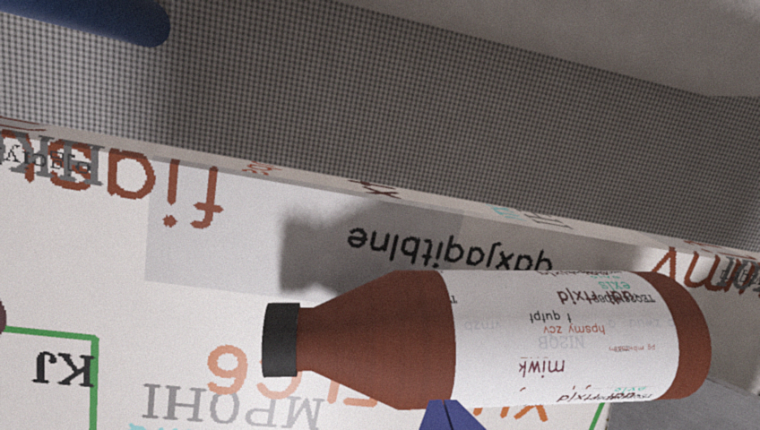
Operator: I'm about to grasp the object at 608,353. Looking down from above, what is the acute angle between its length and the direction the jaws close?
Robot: About 4 deg
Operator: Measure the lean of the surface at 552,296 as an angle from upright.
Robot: About 26 deg
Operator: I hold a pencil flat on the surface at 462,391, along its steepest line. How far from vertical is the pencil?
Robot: About 80 deg
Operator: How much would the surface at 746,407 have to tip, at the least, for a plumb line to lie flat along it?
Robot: About 32 deg
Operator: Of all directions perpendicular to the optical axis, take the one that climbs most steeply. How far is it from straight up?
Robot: About 72 deg
